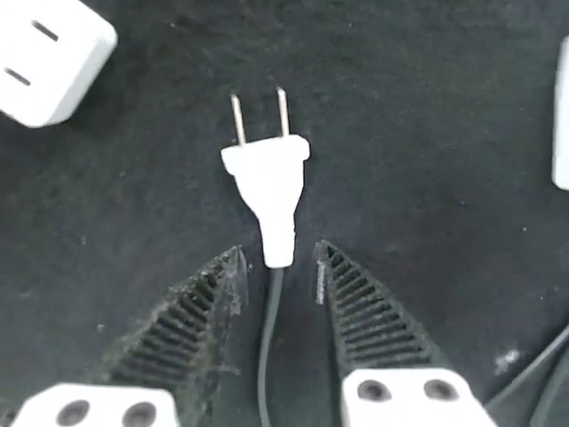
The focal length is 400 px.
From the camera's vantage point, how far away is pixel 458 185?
13.4cm

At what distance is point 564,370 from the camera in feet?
0.549

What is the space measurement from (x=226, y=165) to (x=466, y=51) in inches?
3.14

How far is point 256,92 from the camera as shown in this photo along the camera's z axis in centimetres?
11.4

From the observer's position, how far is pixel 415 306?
5.72 inches

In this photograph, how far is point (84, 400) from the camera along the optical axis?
71 mm

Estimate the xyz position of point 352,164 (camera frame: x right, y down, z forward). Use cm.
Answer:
(2.3, -1.4, 12.6)

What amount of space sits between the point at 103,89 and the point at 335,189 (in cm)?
7.2

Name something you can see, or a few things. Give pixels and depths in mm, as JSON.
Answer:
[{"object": "white two-prong plug", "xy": [267, 173], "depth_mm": 116}]

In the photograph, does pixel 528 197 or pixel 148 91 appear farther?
pixel 528 197

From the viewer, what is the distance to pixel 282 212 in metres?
0.121

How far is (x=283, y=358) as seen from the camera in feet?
0.465

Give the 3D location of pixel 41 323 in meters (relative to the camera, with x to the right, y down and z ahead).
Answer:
(-0.072, 0.035, 0.123)

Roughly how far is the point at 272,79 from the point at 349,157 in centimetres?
3.3

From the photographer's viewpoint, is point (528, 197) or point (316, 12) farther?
point (528, 197)

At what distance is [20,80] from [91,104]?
0.83 inches

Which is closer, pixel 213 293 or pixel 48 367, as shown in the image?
pixel 213 293

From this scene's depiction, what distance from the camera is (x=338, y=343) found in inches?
3.55
